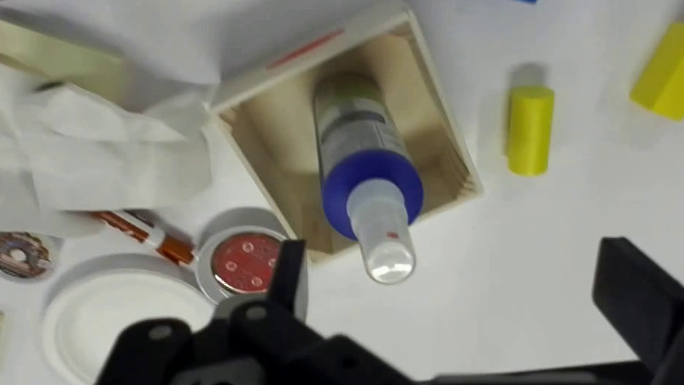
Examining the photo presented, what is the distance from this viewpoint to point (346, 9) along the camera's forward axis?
0.36m

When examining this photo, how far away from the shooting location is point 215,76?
0.37 meters

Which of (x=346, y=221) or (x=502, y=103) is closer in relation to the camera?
(x=346, y=221)

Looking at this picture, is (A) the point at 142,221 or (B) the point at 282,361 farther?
(A) the point at 142,221

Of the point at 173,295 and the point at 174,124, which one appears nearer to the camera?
the point at 174,124

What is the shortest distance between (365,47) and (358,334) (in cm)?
26.9

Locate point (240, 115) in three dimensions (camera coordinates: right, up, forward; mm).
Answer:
(-68, 51, 362)

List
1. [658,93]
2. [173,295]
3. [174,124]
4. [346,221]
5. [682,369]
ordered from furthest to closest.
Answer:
[173,295] > [658,93] > [174,124] > [346,221] > [682,369]

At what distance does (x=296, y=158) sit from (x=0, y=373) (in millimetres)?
340

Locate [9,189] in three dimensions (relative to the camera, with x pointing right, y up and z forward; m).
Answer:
(-0.227, 0.002, 0.372)

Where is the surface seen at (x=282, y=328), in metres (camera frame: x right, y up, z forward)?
(-0.012, -0.028, 0.110)

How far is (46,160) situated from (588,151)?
0.40 m

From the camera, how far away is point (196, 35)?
359 mm

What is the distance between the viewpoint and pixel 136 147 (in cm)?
36.0

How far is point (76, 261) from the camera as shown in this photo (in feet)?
1.42

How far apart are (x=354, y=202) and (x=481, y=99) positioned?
0.634ft

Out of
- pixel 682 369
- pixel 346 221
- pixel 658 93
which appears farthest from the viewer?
pixel 658 93

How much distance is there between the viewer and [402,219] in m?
0.23

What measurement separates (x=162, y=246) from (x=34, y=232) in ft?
0.28

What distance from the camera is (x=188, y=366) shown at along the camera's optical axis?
0.355ft

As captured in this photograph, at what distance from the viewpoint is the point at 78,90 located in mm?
320

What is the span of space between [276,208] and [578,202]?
26.2 cm

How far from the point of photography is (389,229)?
8.85 inches
